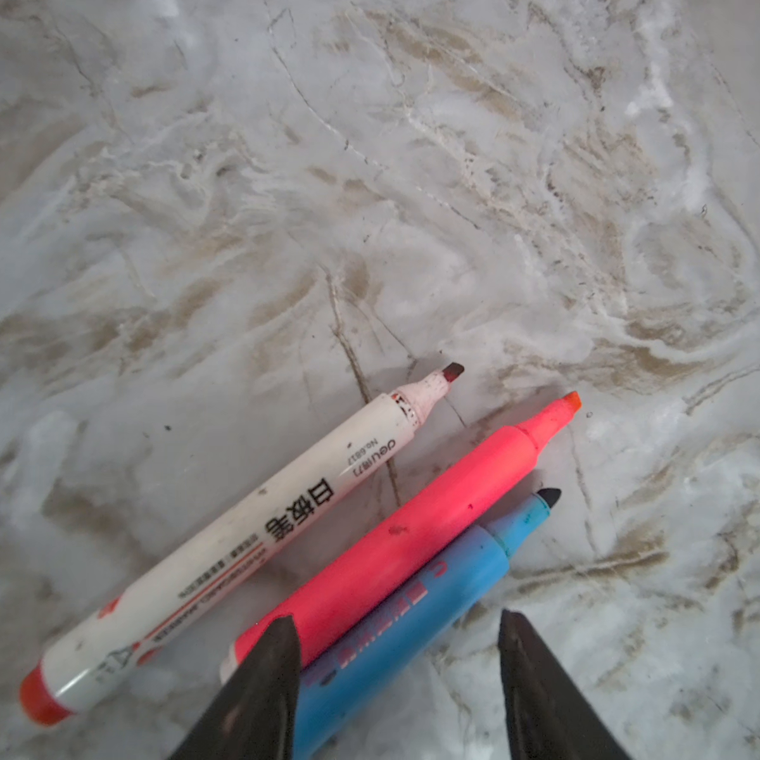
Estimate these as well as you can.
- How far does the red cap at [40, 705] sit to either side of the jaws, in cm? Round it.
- Left 8 cm
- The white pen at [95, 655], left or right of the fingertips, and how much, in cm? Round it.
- Left 7 cm
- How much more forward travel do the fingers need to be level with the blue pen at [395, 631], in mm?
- 11 mm
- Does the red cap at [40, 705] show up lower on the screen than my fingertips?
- Yes
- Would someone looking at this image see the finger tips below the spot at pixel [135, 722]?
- No
